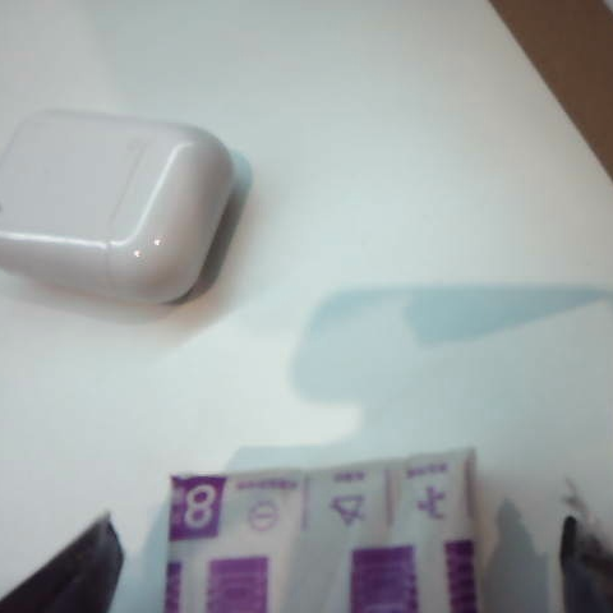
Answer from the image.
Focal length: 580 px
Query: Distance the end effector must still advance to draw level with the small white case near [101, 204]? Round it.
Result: 5 centimeters
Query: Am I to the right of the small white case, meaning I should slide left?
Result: Yes
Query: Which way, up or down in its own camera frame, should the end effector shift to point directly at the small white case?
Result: Up
